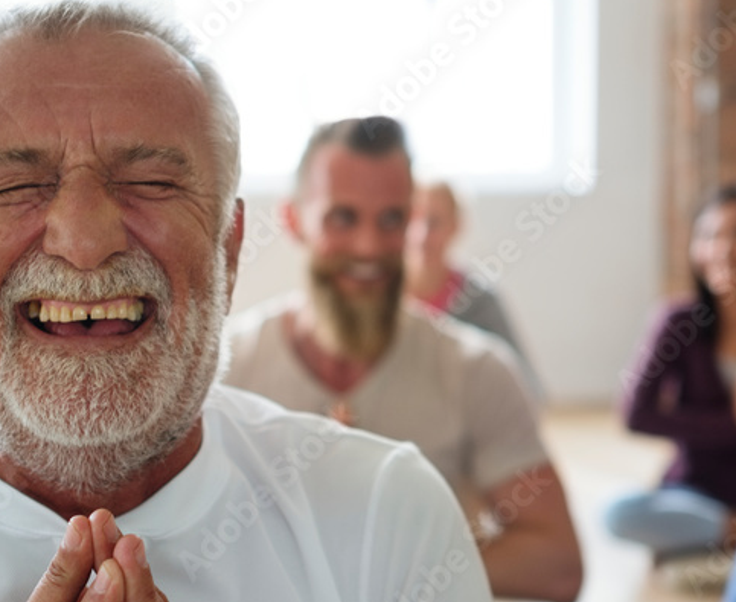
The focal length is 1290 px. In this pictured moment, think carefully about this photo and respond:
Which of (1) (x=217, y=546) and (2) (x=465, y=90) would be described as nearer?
(1) (x=217, y=546)

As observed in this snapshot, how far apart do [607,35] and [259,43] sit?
223 cm

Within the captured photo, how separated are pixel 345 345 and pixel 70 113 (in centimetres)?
129

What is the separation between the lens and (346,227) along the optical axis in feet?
8.34

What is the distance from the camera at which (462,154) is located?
820 cm

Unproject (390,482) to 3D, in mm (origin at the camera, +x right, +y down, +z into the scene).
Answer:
(22, 178, 1257)

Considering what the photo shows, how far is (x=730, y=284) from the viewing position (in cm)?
423

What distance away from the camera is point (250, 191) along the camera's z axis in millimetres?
7428

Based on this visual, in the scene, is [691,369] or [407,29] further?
[407,29]

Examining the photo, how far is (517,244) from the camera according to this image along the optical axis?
26.7 feet

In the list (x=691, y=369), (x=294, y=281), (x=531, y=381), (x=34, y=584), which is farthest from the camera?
(x=294, y=281)

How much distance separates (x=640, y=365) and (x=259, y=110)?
370 centimetres

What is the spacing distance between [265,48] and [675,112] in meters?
2.64

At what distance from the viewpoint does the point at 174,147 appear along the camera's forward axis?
1202mm

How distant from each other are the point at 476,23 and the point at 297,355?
19.8 ft

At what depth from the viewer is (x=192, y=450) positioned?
1.27 metres

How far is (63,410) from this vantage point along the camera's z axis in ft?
3.75

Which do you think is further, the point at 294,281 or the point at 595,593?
the point at 294,281

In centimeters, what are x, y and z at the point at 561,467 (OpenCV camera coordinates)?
(93, 80, 620)

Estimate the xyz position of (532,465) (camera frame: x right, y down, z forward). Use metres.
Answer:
(0.30, 0.30, 2.35)

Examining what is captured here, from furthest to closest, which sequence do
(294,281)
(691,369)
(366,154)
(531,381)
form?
(294,281)
(691,369)
(531,381)
(366,154)

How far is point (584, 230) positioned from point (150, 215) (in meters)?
7.21

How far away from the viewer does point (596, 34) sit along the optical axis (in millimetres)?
8163
